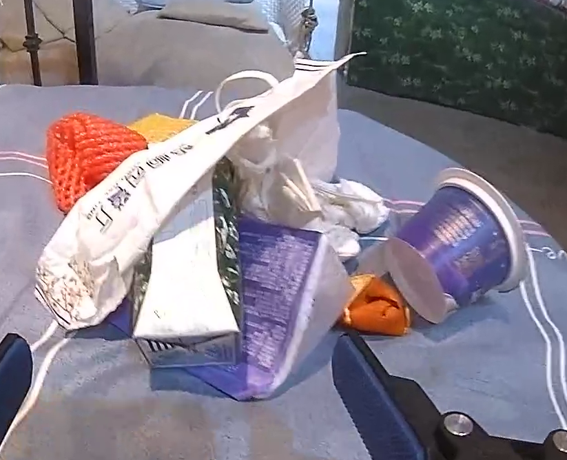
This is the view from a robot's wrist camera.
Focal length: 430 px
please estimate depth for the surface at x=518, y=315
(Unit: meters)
About 0.265 m from the camera.

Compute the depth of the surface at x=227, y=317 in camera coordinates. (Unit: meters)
Maybe 0.174 m.

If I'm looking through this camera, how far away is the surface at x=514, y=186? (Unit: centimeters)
Approximately 154.8 cm.

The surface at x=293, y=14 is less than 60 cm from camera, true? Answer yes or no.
no

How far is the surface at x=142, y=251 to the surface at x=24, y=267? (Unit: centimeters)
Somewhere around 12.1 cm.

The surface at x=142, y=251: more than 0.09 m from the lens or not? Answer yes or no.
yes

